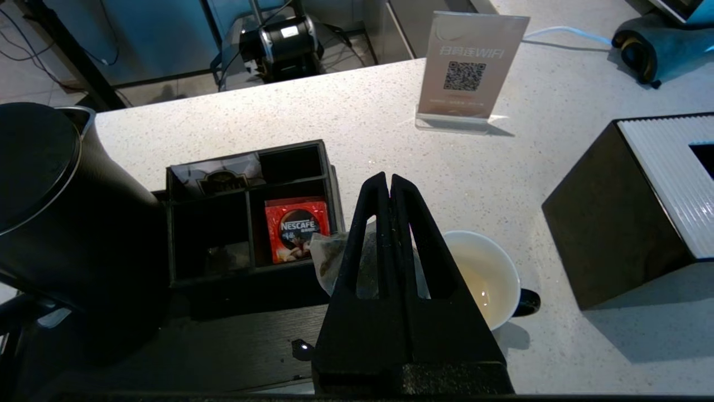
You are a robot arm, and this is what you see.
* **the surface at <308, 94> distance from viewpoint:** 54.1 centimetres
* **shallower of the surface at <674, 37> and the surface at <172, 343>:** the surface at <172, 343>
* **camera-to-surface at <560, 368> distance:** 36.4 centimetres
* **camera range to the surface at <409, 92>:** 53.6 centimetres
